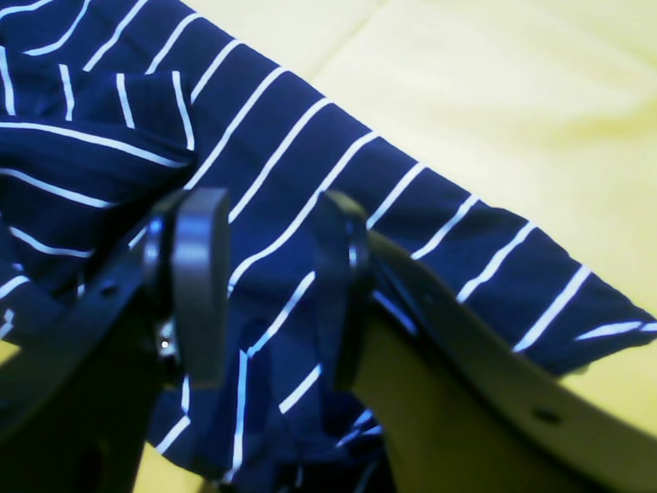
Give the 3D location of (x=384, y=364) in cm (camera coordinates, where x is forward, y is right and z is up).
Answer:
(9.0, 1.0, -2.2)

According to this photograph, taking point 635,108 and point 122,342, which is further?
point 635,108

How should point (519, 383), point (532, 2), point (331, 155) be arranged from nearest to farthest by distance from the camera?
point (519, 383), point (331, 155), point (532, 2)

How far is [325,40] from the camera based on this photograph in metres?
0.26

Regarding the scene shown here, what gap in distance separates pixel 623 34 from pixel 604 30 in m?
0.01

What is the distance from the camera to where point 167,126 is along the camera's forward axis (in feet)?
0.71

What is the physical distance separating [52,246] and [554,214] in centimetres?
24.1

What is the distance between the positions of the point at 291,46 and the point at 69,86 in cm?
12.0

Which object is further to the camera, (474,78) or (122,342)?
(474,78)

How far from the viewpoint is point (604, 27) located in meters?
0.29

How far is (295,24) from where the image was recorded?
0.26m

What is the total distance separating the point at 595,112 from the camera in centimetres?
27.3

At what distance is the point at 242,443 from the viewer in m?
0.18

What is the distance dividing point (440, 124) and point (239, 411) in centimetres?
17.6

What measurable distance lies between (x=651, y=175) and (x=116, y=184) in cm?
27.0

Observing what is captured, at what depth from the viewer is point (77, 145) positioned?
0.19 meters

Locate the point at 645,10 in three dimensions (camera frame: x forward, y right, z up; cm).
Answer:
(30.1, 18.5, 14.0)

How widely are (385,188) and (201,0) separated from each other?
0.529ft

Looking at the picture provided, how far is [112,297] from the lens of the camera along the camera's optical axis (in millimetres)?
78

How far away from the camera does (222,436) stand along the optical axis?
0.583 ft

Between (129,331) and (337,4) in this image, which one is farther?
(337,4)

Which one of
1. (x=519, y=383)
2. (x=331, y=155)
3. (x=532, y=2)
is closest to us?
(x=519, y=383)

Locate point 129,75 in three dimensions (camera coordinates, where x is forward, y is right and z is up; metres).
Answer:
(0.219, -0.099, 0.085)
